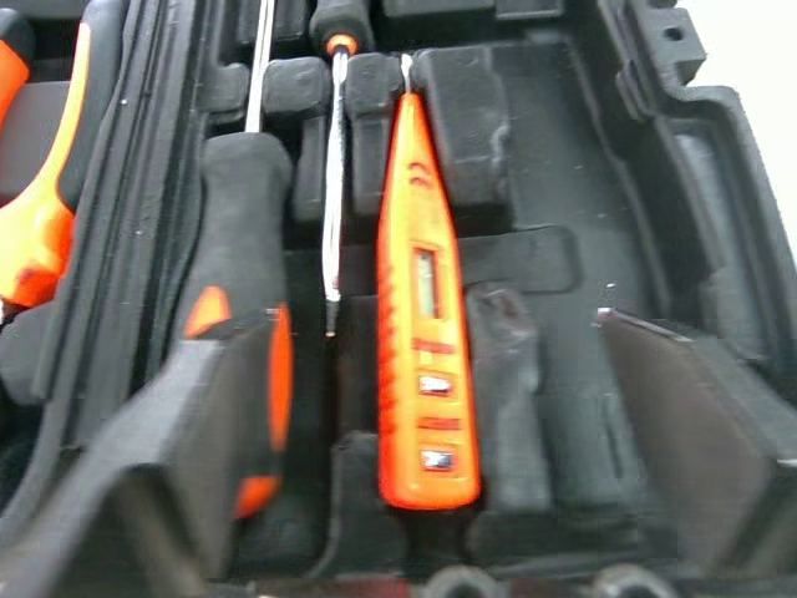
**Question:** Which way could the orange tester screwdriver at (x=427, y=411) slide in the image and risk hitting the orange-and-black screwdriver at (x=37, y=221), left or right?
[1] right [2] left
**Answer:** 2

**Question:** Would a hand coming straight in from the left edge of the frame pass the orange-and-black screwdriver at (x=37, y=221)'s horizontal position before reaching the orange tester screwdriver at (x=427, y=411)'s?
[1] no [2] yes
**Answer:** 2

**Question:** Which way does the black tool case at (x=629, y=277) travel if it's shoved outward, away from the photo's middle, left or right?
[1] left [2] right
**Answer:** 2

**Question:** If a scanner read this picture from top to bottom, which of the orange-and-black screwdriver at (x=37, y=221) or the orange tester screwdriver at (x=427, y=411) would get scanned first?
[1] the orange-and-black screwdriver [2] the orange tester screwdriver
**Answer:** 1

